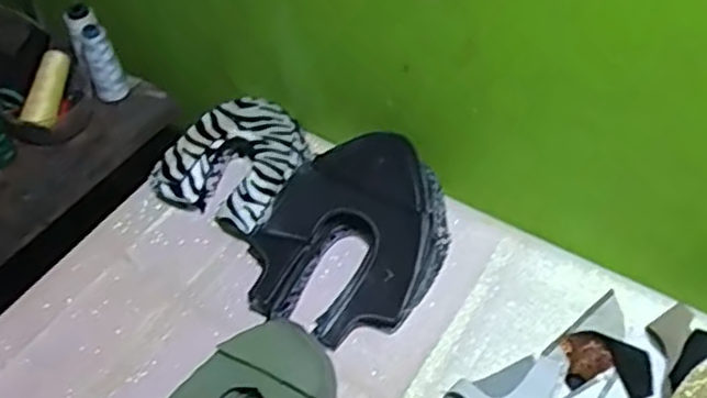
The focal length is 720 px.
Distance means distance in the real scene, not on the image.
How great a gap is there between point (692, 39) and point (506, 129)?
213 mm

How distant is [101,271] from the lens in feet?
2.767

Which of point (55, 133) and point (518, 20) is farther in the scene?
point (55, 133)

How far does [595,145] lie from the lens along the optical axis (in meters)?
0.716

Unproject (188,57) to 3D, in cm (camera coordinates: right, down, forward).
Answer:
(-23.4, -19.9, 101.5)

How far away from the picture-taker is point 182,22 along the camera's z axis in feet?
3.235

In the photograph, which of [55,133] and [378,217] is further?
[55,133]

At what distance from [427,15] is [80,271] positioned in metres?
0.495

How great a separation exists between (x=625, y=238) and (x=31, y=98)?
0.765 meters

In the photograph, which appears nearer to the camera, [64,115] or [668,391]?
[668,391]

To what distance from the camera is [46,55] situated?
96.9cm

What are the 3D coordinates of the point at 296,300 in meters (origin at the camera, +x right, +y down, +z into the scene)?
(-0.063, 0.114, 0.803)

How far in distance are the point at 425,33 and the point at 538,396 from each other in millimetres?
387

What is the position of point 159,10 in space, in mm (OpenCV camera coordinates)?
(-270, -263, 1001)

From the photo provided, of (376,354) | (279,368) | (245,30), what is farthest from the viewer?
(245,30)

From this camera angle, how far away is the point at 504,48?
708mm

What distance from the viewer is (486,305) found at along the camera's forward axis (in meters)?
0.794

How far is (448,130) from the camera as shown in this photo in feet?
2.741

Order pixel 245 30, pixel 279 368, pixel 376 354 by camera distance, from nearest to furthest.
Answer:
1. pixel 279 368
2. pixel 376 354
3. pixel 245 30

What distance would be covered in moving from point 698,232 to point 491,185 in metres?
0.232

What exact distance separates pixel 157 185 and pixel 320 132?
230 mm

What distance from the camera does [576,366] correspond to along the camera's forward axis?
28.33 inches

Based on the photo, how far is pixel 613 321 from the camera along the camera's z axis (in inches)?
30.08
